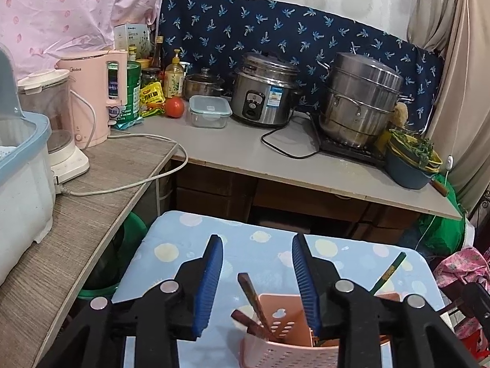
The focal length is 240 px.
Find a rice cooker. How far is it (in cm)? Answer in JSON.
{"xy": [264, 96], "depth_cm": 84.6}
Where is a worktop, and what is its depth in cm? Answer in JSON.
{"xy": [276, 157], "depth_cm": 75.6}
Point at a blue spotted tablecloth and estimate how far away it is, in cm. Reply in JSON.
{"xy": [177, 252], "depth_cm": 43.0}
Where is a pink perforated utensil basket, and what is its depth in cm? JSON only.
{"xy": [288, 353], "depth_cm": 20.6}
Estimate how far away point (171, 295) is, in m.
0.072
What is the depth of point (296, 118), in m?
1.150
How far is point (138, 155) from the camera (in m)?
0.555
